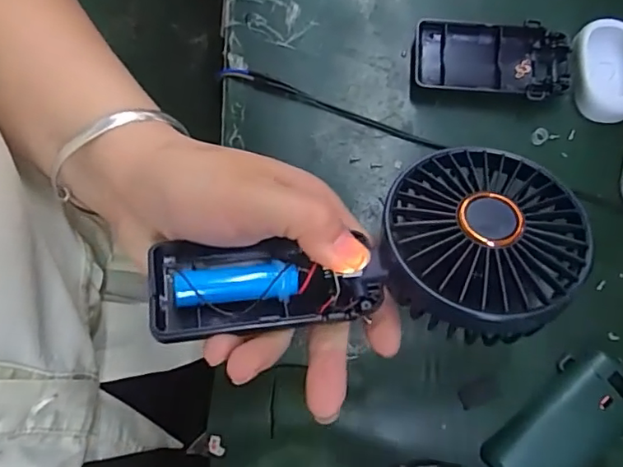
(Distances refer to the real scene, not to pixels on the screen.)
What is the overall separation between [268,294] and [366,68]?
17.5 centimetres

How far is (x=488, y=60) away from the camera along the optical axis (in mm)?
339

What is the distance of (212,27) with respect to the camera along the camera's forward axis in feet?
3.689

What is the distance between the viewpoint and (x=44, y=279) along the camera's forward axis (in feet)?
0.862

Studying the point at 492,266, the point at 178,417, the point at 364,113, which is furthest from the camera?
the point at 178,417

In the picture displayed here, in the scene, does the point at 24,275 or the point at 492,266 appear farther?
the point at 24,275

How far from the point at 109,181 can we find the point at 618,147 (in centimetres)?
29.2

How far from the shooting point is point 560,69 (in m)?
0.335

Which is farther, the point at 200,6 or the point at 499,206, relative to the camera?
the point at 200,6

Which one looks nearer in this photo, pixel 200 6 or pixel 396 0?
pixel 396 0

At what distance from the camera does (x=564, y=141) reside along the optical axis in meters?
0.330

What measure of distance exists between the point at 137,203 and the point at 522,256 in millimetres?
164

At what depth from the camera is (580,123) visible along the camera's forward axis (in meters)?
0.333

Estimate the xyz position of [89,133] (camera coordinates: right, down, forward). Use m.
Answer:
(-0.101, -0.046, 0.258)

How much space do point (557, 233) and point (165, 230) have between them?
0.166m

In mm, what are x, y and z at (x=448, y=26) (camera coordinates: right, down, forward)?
(85, -127, 333)

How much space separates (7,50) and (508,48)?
27.4 cm

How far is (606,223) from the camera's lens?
0.321 m

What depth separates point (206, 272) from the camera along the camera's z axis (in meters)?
0.231

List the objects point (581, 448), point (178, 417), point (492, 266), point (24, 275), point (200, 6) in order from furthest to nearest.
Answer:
point (200, 6) > point (178, 417) > point (581, 448) > point (24, 275) > point (492, 266)

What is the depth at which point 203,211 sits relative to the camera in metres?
0.225

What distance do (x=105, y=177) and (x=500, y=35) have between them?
24.4cm

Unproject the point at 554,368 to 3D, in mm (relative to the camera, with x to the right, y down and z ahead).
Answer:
(138, 77, 303)
